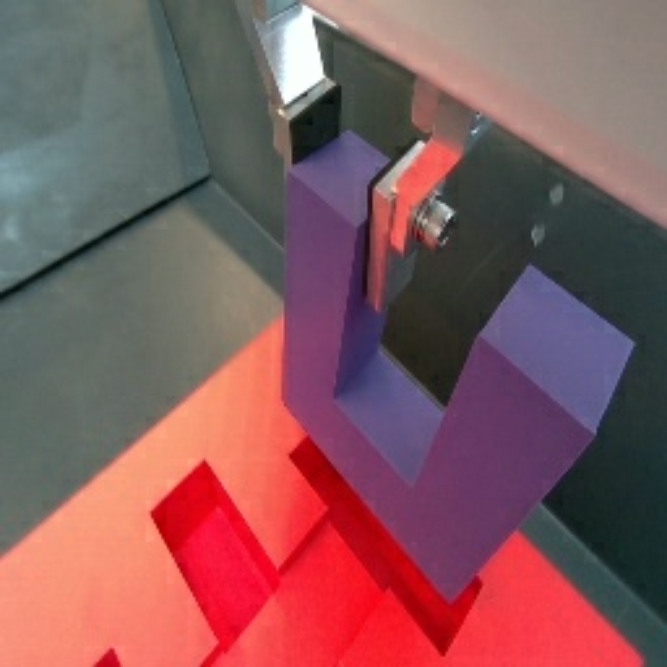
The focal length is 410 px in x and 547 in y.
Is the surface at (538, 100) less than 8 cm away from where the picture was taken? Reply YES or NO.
YES
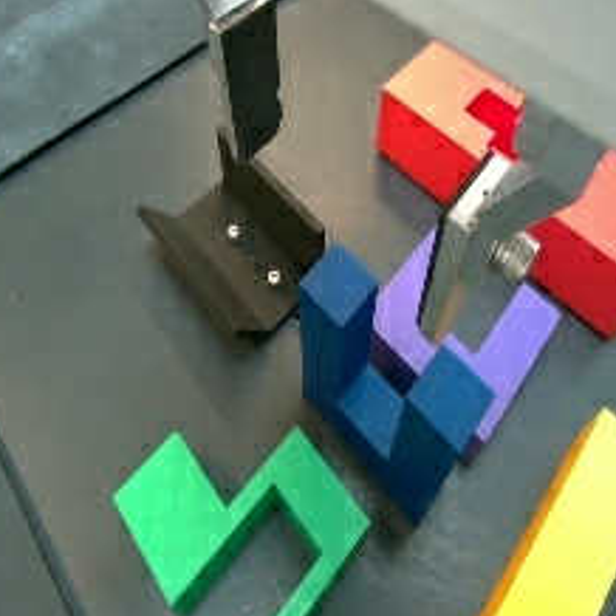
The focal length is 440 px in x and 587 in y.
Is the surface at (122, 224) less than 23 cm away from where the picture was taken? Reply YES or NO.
NO
